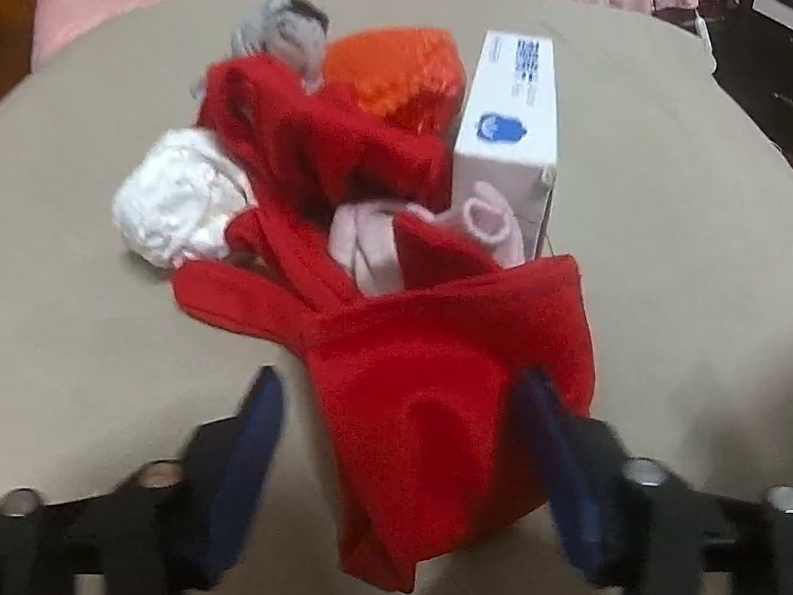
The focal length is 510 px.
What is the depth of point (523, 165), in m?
0.144
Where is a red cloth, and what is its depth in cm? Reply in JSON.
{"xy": [427, 409], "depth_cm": 10.6}
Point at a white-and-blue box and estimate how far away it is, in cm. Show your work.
Position in the image: (510, 126)
Opposite edges: (456, 139), (557, 148)
Size in the image = √((557 − 456)² + (148 − 139)²) = 101 px
Actual size ≈ 3.1 cm
Depth = focal length × actual size / size in the image = 510 × 3.1 / 101 = 15.7 cm
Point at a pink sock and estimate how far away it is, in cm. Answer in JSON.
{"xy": [371, 247], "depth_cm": 14.8}
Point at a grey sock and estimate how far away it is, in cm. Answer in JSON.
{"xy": [281, 30], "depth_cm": 18.1}
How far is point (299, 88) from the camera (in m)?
0.147
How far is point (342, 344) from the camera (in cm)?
11.3
